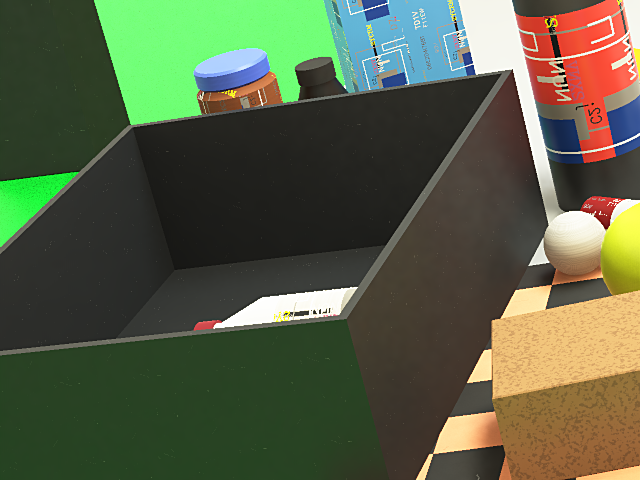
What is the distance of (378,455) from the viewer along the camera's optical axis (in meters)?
1.201

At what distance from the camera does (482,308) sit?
4.575 feet

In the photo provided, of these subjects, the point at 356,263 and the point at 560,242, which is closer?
the point at 560,242

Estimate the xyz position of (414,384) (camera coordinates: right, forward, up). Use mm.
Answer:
(54, 1260, -83)

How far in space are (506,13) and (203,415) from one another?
38.20 inches

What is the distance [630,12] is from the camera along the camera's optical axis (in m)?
2.007

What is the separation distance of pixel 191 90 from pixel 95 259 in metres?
3.276

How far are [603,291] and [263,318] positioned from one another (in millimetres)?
224

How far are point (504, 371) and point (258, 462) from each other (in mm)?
147

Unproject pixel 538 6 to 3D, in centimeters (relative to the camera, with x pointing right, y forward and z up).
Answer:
(15.1, 150.9, 16.1)

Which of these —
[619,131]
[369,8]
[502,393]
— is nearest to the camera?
[502,393]

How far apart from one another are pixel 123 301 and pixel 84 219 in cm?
7.6

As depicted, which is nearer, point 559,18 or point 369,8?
point 559,18

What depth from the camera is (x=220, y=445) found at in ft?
4.037

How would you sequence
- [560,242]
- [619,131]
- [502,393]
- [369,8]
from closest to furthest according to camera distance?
1. [502,393]
2. [560,242]
3. [619,131]
4. [369,8]

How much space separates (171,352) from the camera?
47.83 inches

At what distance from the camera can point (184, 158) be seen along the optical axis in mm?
1619

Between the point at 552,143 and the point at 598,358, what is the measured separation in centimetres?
38.4

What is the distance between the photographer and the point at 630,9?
79.38 inches

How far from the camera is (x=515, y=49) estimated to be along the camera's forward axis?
1989mm

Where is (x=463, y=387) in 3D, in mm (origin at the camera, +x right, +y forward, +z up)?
(88, 1342, -90)

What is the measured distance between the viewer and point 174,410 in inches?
48.43
